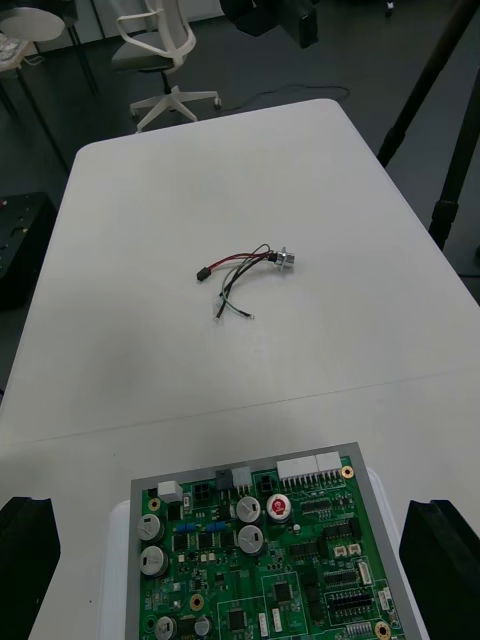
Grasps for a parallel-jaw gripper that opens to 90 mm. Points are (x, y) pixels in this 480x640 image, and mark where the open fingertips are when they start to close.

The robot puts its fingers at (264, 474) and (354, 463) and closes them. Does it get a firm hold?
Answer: Yes

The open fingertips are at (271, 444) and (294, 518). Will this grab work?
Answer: No

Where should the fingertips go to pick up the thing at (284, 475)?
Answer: [[302, 446], [314, 491]]

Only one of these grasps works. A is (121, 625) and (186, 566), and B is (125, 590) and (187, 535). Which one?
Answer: B

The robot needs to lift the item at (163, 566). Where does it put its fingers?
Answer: [[148, 593], [164, 533]]

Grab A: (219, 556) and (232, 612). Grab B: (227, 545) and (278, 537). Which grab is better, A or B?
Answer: B

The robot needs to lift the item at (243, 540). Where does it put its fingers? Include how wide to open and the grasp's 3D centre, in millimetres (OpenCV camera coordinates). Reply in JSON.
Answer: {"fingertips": [[227, 544], [278, 540]], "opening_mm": 38, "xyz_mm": [14, 163, 287]}

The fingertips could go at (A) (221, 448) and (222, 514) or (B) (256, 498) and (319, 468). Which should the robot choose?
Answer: A

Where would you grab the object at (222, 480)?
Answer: [[204, 496], [265, 465]]

